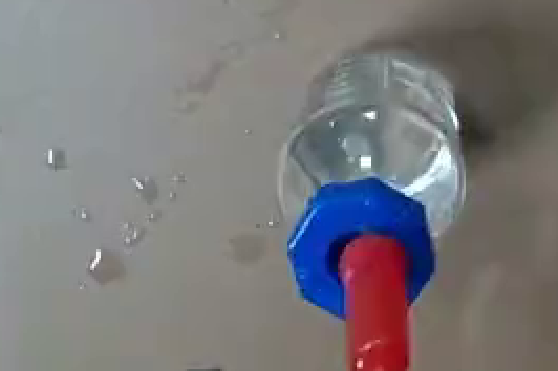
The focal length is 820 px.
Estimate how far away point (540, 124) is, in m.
0.297
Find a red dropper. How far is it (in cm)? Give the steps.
Position in the image: (372, 267)
Endpoints: (347, 312), (408, 312)
Size in pixels = 408 - 347 = 61 px
True size ≈ 1.3 cm
Distance = focal length * true size / size in pixels = 820 * 1.3 / 61 = 17.5 cm
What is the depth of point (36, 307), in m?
0.325
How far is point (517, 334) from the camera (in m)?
0.328
